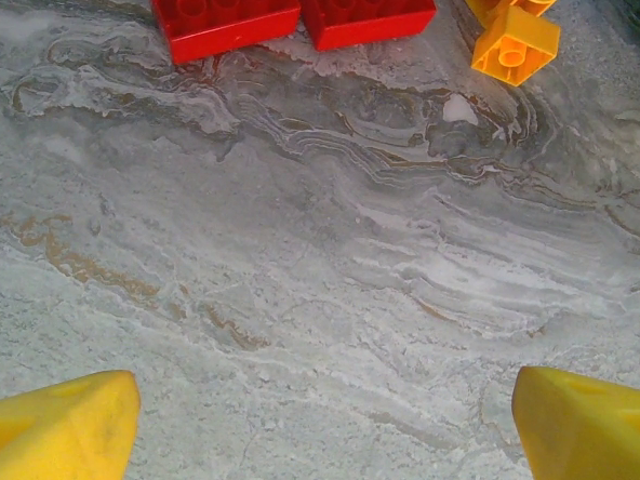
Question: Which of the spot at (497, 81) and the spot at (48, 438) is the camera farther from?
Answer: the spot at (497, 81)

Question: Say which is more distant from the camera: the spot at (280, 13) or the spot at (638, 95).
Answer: the spot at (638, 95)

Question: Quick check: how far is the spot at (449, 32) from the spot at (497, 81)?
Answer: 1.6 in

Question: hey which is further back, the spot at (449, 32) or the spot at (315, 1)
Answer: the spot at (449, 32)

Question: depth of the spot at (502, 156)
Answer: 9.4 in

